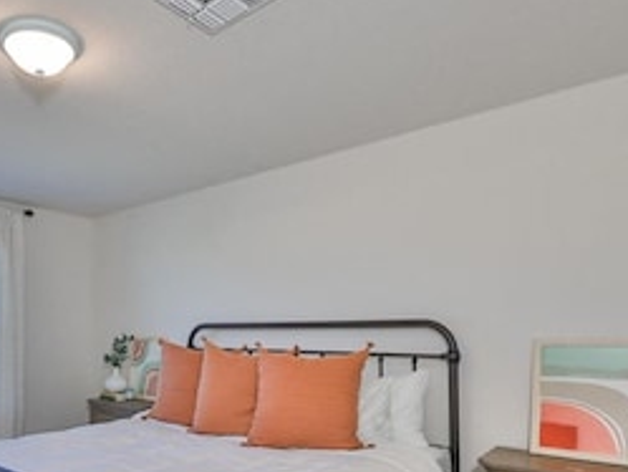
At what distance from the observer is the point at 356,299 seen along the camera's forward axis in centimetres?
331

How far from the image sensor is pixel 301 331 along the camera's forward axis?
3455 mm

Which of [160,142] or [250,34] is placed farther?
[160,142]

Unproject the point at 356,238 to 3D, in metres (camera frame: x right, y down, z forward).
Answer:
(0.19, 0.05, 3.38)

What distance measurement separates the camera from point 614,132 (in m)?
2.82

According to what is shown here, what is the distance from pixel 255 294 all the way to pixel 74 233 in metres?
2.08

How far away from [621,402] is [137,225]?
3507 mm

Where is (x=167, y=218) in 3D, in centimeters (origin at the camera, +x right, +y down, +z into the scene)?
(-125, -12, 429)

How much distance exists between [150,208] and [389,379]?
8.38ft

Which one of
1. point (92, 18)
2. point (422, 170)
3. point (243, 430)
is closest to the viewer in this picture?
point (92, 18)

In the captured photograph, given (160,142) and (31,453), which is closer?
(31,453)

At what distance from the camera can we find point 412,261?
319 centimetres

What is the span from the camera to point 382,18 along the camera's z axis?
214 centimetres

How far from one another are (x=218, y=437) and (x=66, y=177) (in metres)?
2.13

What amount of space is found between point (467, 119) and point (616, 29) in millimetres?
807

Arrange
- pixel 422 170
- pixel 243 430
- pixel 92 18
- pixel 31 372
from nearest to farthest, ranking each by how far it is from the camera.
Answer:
1. pixel 92 18
2. pixel 243 430
3. pixel 422 170
4. pixel 31 372

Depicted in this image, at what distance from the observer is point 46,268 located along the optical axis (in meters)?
4.33

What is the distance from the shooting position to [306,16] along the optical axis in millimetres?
2052

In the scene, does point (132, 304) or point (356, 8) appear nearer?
point (356, 8)

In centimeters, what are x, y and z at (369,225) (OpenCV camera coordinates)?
(25, -2, 335)

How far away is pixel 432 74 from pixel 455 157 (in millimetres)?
643

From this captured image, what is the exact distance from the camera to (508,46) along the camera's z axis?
8.07 feet

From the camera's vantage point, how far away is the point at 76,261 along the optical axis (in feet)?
15.1
